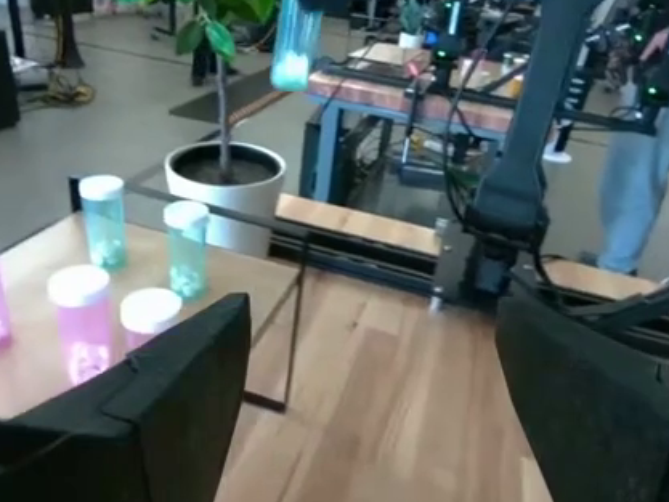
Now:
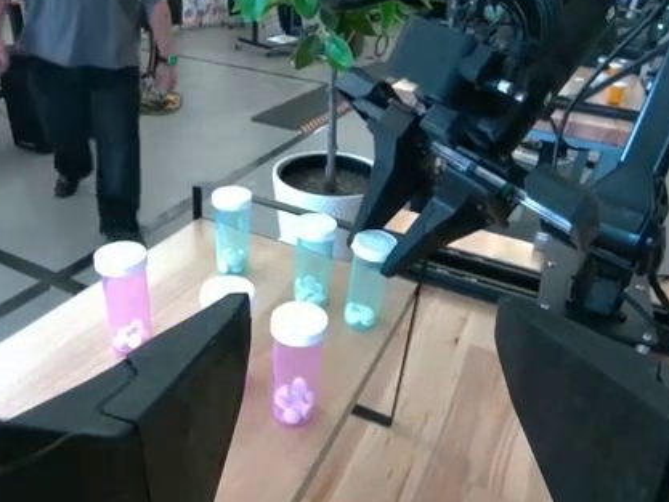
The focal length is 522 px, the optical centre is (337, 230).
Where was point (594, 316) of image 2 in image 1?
[484, 295]
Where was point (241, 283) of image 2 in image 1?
[95, 272]
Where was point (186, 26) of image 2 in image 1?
[98, 14]
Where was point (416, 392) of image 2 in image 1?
[310, 377]
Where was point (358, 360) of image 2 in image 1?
hidden
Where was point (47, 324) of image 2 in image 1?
out of view
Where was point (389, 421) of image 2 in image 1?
[282, 407]
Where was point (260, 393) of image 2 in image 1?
hidden
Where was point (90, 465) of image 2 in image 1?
on the gripper
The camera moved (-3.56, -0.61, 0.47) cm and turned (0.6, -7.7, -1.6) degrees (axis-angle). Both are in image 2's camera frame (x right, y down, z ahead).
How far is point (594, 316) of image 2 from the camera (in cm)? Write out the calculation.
In image 1: (484, 295)
Lens distortion: small
Corrected for the turn = (484, 295) rotated by (-0.6, 7.7, 1.6) degrees = (561, 309)
Parallax in x = 561 - 594 = -33 px
Pixels from centre = 561 - 337 = 224 px
Depth = (focal length · move right - pixels from centre · move ahead) / parallax = (522 · (-3.56) - 224 · 0.47) / (-33) = (-1858.32 - 105.28) / (-33) = -1963.6 / (-33) = 59.5 cm
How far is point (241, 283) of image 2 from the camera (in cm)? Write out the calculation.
In image 1: (95, 272)
Lens distortion: small
Corrected for the turn = (95, 272) rotated by (-0.6, 7.7, 1.6) degrees = (174, 270)
Parallax in x = 174 - 241 = -67 px
Pixels from centre = 174 - 337 = -163 px
Depth = (focal length · move right - pixels from centre · move ahead) / parallax = (522 · (-3.56) - (-163) · 0.47) / (-67) = (-1858.32 - (-76.61)) / (-67) = -1781.71 / (-67) = 26.6 cm
